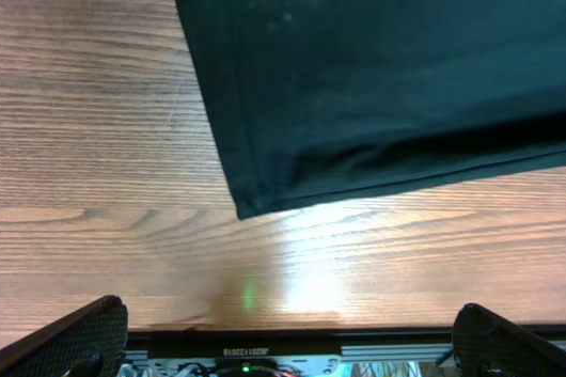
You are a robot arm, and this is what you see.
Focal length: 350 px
| vertical gripper jog to the black fabric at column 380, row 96 in wrist frame (inches) | 1.7 up |
| the black fabric left or right of hand | right |
| forward gap from the fingertips along the gripper's axis to the black fabric (inches) | 3.6 |
